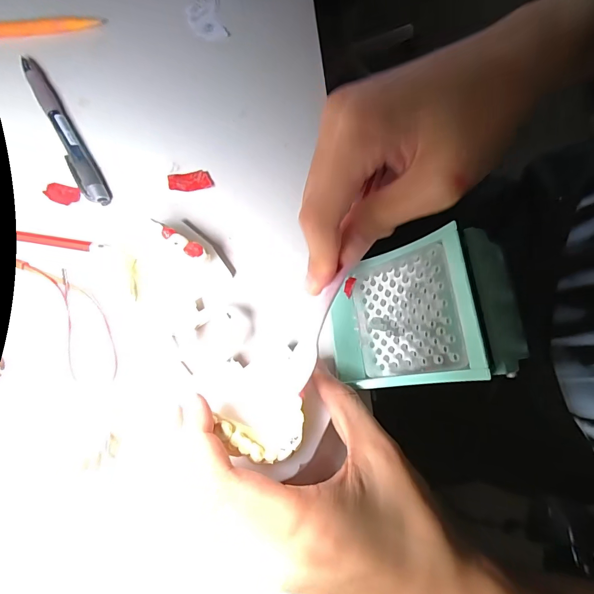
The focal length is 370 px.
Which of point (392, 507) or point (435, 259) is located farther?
point (435, 259)

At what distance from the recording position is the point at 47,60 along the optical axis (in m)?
0.28

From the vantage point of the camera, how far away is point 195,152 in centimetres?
26.3

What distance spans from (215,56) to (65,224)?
0.548 feet

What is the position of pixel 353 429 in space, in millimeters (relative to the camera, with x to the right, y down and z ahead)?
(29, 67, 188)

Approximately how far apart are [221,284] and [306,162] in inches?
4.13

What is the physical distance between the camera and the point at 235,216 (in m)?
0.25

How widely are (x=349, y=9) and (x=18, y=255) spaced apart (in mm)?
1228

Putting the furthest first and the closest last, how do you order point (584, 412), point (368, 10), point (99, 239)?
point (368, 10)
point (584, 412)
point (99, 239)

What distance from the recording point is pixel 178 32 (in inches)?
11.28

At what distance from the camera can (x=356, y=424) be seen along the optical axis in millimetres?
190

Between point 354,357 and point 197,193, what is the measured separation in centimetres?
15.2

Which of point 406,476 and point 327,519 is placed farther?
point 406,476

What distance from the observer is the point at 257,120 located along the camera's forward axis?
0.883ft

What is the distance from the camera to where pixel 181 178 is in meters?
0.26

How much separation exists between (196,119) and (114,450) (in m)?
0.23

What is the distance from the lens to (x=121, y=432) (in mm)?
226

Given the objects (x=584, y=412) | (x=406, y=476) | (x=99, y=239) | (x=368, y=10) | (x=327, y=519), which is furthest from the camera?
(x=368, y=10)

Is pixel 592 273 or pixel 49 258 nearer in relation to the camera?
pixel 49 258

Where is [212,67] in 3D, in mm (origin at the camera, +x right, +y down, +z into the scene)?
(-63, -173, 281)

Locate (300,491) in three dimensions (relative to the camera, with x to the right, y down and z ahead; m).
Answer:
(0.002, 0.082, 0.157)

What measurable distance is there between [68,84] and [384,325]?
29.0 centimetres

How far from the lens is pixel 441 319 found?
0.19 metres
